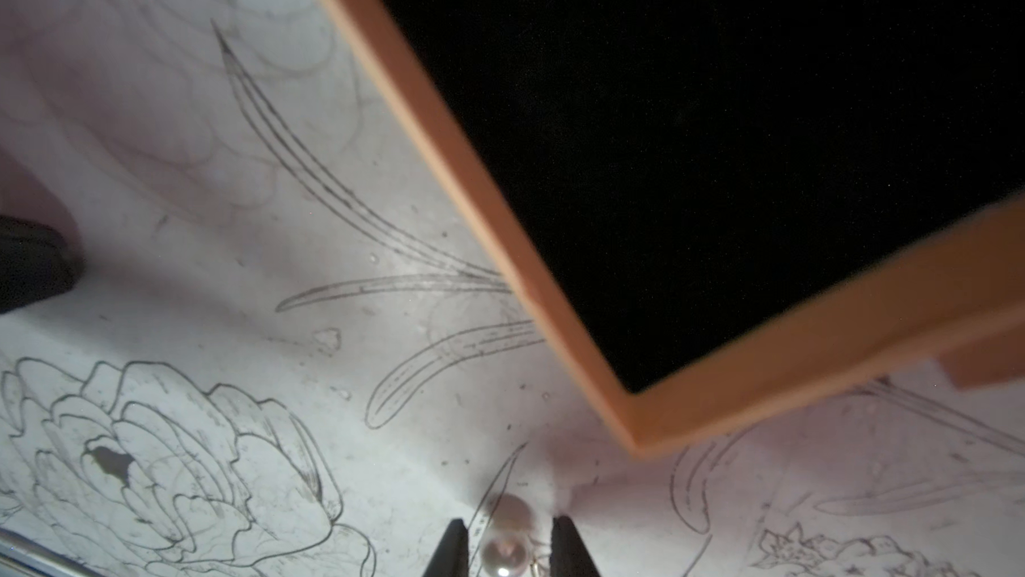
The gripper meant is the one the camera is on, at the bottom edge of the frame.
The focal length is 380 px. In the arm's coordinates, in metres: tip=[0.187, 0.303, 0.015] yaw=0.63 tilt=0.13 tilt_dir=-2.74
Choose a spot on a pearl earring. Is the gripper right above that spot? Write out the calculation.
Pearl earring: pixel (504, 558)
Where the gripper would land: (515, 510)
Error right in the image: about -0.002 m
Error up in the image: about -0.012 m
Image right, in the arm's axes = (cos(yaw), sin(yaw)) = (cos(0.63), sin(0.63)) = (0.808, 0.589)
Image up, in the arm's axes = (-sin(yaw), cos(yaw)) = (-0.589, 0.808)
Move = error right * image right + error up * image up = -0.002 * (0.808, 0.589) + (-0.012) * (-0.589, 0.808) = (0.005, -0.011) m
Target = tip + move = (0.187, 0.303) + (0.005, -0.011) = (0.192, 0.292) m
Length of the move = sqrt(0.005^2 + (-0.011)^2) = 0.012 m
Lined up (within 0.02 m)? 0.012 < 0.02, so yes
